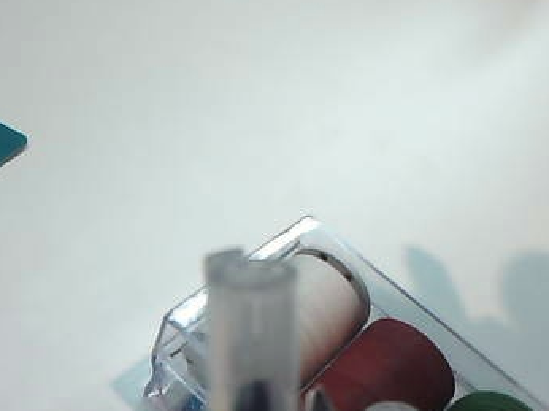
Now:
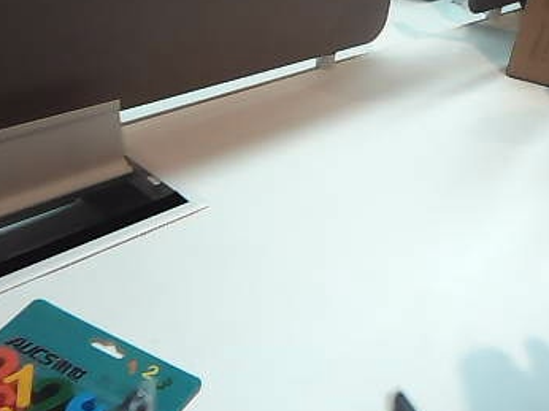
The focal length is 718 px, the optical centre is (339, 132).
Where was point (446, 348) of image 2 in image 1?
[355, 142]
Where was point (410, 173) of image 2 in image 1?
out of view
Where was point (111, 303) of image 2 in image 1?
out of view
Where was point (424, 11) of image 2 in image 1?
out of view
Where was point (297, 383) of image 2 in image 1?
[162, 157]
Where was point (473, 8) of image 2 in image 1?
out of view
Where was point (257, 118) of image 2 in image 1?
out of view
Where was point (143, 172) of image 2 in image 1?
out of view
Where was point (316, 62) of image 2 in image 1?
out of view
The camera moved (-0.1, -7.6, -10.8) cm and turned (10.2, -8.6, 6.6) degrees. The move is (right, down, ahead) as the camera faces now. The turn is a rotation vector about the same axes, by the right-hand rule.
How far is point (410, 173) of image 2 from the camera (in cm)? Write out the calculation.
In image 1: out of view, so can't triangulate
Depth by eye ≈ 68.8 cm
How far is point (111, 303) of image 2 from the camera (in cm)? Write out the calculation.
In image 1: out of view, so can't triangulate
Depth by eye ≈ 48.2 cm
